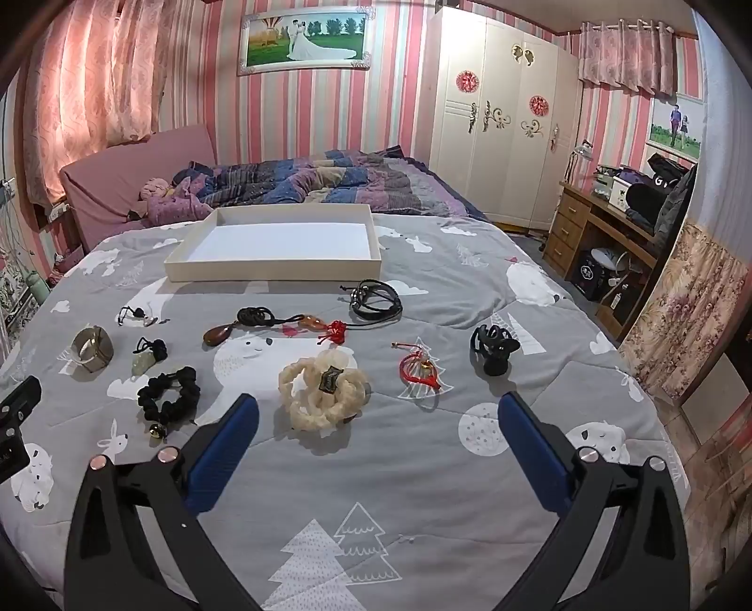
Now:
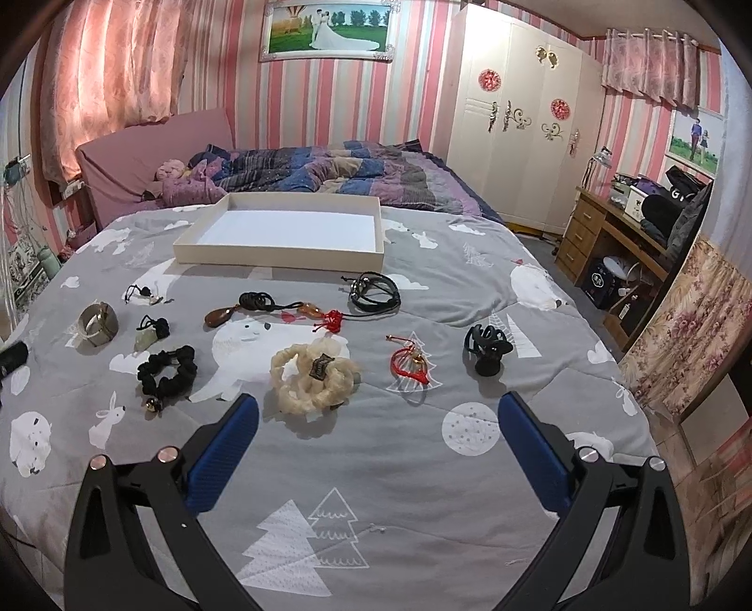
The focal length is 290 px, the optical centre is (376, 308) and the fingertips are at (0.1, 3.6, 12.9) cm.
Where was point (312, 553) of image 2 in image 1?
[342, 572]
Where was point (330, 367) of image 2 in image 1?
[340, 379]
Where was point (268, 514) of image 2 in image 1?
[292, 536]
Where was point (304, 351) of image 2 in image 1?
[311, 364]
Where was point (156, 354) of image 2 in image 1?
[156, 377]
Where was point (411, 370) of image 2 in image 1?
[421, 375]
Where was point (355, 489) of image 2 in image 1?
[378, 502]
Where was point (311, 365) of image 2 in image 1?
[320, 378]
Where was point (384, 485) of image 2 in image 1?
[407, 494]
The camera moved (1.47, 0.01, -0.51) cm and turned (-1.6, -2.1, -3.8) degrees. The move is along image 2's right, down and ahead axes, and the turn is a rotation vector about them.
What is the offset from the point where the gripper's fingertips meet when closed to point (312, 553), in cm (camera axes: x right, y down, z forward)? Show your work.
Same point in image 1: (342, 572)
Lens distortion: too large to triangulate
Estimated depth ≈ 14.1 cm
Right of the camera ≈ -4.4 cm
Down from the camera ≈ 16.7 cm
Offset = (right, down, depth) - fingertips = (-4.4, 16.7, 14.1) - (0.1, 3.6, 12.9) = (-4.5, 13.1, 1.2) cm
Between the fingers? no
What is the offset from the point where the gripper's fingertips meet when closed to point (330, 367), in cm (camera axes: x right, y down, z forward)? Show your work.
Same point in image 1: (340, 379)
Lens distortion: small
Without the rotation = (340, 379) rotated by (1.6, 2.1, 3.8) degrees = (347, 368)
Disparity in x = 347 - 330 = 17 px
Pixels from centre = 347 - 376 = -29 px
Depth = (focal length * move right - pixels from centre * move ahead) / disparity = (290 * 1.47 - (-29) * (-0.51)) / 17 = (426.3 - 14.79) / 17 = 411.51 / 17 = 24.2 cm
Right of the camera ≈ -4.0 cm
Down from the camera ≈ 5.0 cm
Offset = (right, down, depth) - fingertips = (-4.0, 5.0, 24.2) - (0.1, 3.6, 12.9) = (-4.1, 1.4, 11.3) cm
Between the fingers? no
